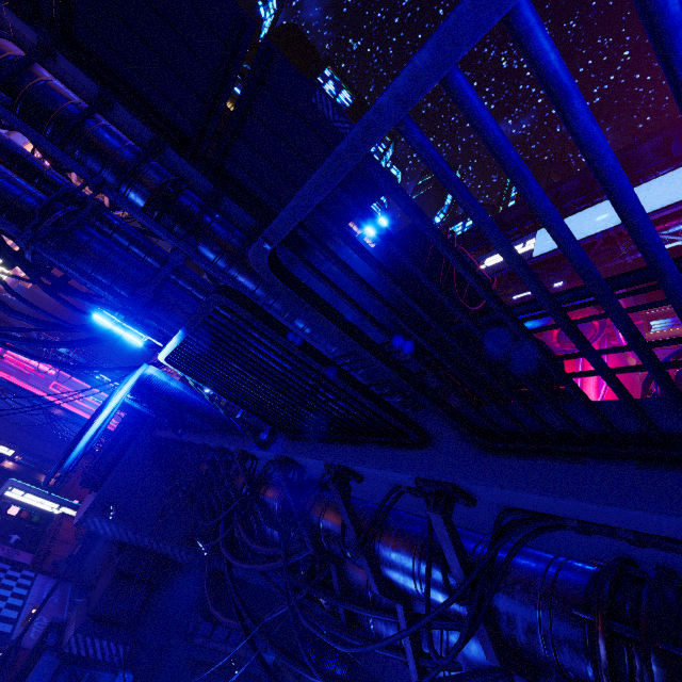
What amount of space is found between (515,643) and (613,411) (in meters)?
2.20

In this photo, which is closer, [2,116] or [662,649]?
[662,649]

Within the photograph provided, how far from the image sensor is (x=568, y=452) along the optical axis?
2188mm

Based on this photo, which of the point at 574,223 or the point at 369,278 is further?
the point at 574,223

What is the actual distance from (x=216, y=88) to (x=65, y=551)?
149ft

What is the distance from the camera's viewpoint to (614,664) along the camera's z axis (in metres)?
2.27

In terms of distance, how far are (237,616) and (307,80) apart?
11.3 metres

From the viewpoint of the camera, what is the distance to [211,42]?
752 cm

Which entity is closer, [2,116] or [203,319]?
[203,319]

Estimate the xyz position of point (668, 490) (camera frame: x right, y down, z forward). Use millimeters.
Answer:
(1666, 761, 1733)

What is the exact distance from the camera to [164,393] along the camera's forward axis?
695 centimetres

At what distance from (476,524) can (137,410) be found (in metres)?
13.1

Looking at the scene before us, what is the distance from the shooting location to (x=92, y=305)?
885 cm

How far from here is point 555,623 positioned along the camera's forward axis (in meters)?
2.58

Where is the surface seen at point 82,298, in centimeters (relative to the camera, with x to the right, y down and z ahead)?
(-671, -109, 885)

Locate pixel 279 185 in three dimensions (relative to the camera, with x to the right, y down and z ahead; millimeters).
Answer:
(-1802, -4561, 10031)

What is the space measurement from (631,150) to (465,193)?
39.1 m

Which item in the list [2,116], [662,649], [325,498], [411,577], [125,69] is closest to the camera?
[662,649]

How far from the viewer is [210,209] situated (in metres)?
10.6

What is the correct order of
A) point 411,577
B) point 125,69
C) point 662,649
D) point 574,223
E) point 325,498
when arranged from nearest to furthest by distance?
point 662,649 → point 411,577 → point 325,498 → point 125,69 → point 574,223

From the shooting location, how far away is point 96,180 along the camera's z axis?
8562 millimetres

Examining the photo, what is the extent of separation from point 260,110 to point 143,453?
1687 centimetres

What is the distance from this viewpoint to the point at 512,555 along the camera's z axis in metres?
2.75
